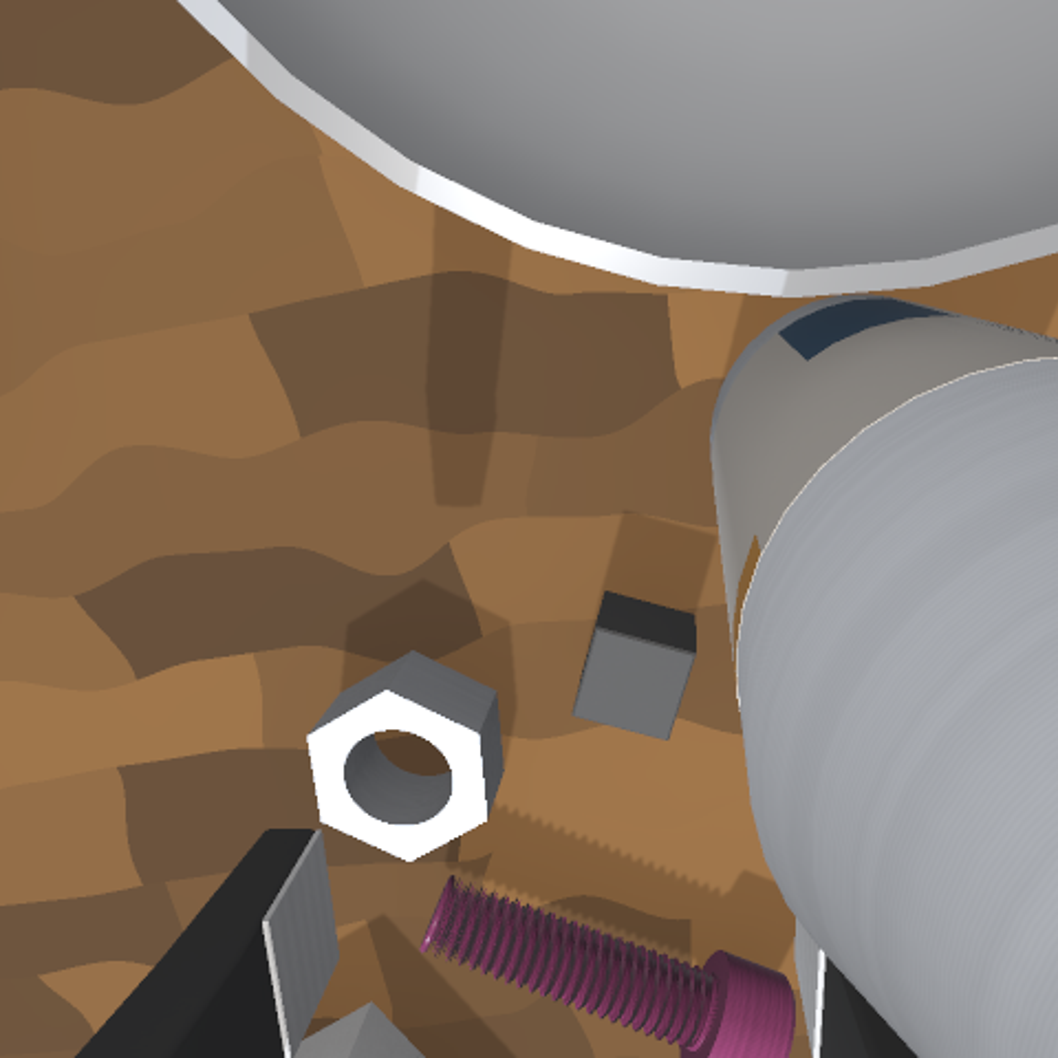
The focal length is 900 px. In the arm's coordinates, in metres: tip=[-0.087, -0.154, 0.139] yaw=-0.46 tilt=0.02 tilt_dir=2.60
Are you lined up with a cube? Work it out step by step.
Cube: pixel (638, 666)
Going straight down, the gripper lands at: (600, 701)
Gap right in the image ≈ 0.009 m
Gap up in the image ≈ 0.017 m
Image right, in the arm's axes = (cos(yaw), sin(yaw)) = (cos(-0.46), sin(-0.46)) = (0.896, -0.444)
Image up, in the arm's axes = (-sin(yaw), cos(yaw)) = (0.444, 0.896)
Move = gap right × image right + gap up × image up = 0.009 × (0.896, -0.444) + 0.017 × (0.444, 0.896) = (0.016, 0.011) m
New position = tip + move = (-0.087, -0.154) + (0.016, 0.011) = (-0.071, -0.143) m
Distance to move = √(0.016² + 0.011²) = 0.019 m
Lined up (within 0.02 m)? 0.019 < 0.02, so yes
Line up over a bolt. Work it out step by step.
Bolt: pixel (620, 977)
Going straight down, the gripper lands at: (600, 701)
Gap right in the image ≈ 0.004 m
Gap up in the image ≈ -0.053 m
Image right, in the arm's axes = (cos(yaw), sin(yaw)) = (cos(-0.46), sin(-0.46)) = (0.896, -0.444)
Image up, in the arm's axes = (-sin(yaw), cos(yaw)) = (0.444, 0.896)
Move = gap right × image right + gap up × image up = 0.004 × (0.896, -0.444) + (-0.053) × (0.444, 0.896) = (-0.020, -0.049) m
New position = tip + move = (-0.087, -0.154) + (-0.020, -0.049) = (-0.107, -0.203) m
Distance to move = √((-0.020)² + (-0.049)²) = 0.053 m
Lined up to begin with (within 0.02 m)? 0.053 ≥ 0.02, so no
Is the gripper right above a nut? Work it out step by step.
Nut: pixel (393, 792)
Going straight down, the gripper lands at: (600, 701)
Gap right in the image ≈ -0.041 m
Gap up in the image ≈ -0.016 m
Image right, in the arm's axes = (cos(yaw), sin(yaw)) = (cos(-0.46), sin(-0.46)) = (0.896, -0.444)
Image up, in the arm's axes = (-sin(yaw), cos(yaw)) = (0.444, 0.896)
Move = gap right × image right + gap up × image up = -0.041 × (0.896, -0.444) + (-0.016) × (0.444, 0.896) = (-0.044, 0.004) m
New position = tip + move = (-0.087, -0.154) + (-0.044, 0.004) = (-0.131, -0.150) m
Distance to move = √((-0.044)² + 0.004²) = 0.044 m
Lined up (within 0.02 m)? 0.044 ≥ 0.02, so no
